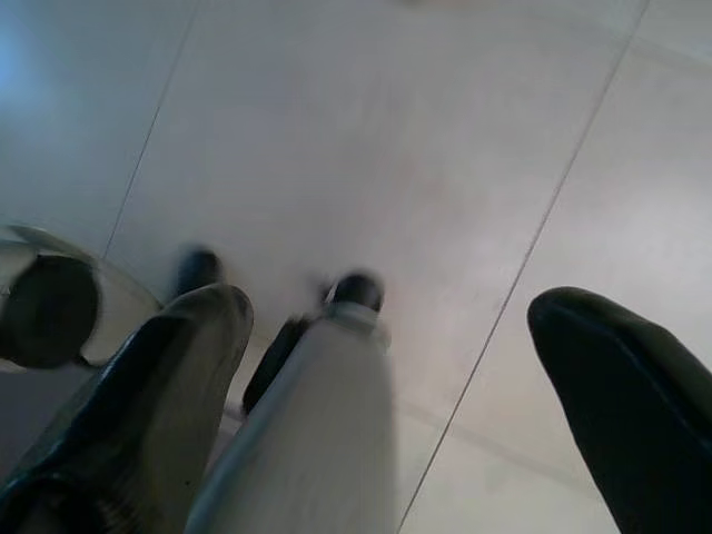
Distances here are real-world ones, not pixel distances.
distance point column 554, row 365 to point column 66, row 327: 33.7 cm
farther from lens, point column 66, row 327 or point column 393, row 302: point column 393, row 302
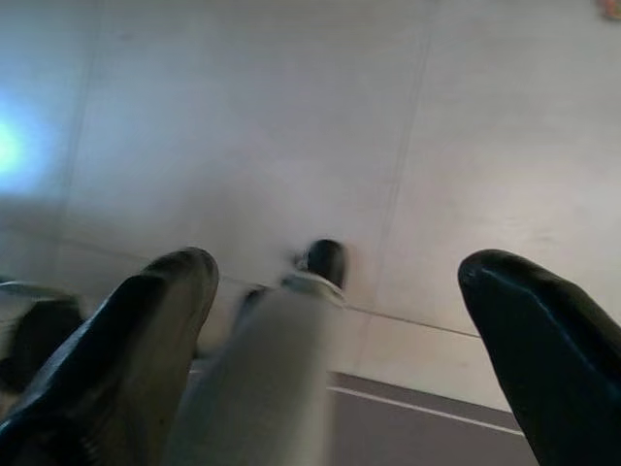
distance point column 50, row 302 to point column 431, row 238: 51.6 cm
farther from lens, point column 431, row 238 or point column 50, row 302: point column 431, row 238
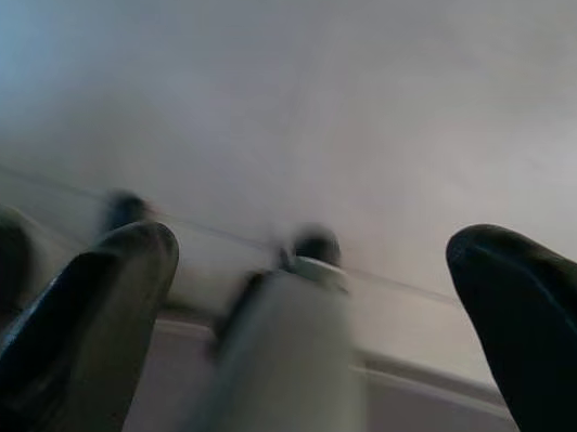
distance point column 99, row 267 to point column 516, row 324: 7.5 cm
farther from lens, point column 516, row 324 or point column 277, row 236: point column 277, row 236
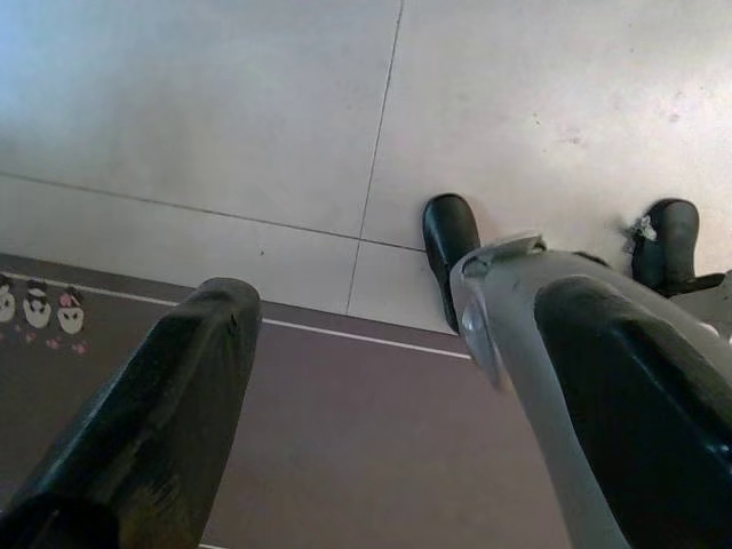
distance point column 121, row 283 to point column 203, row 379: 66.1 cm
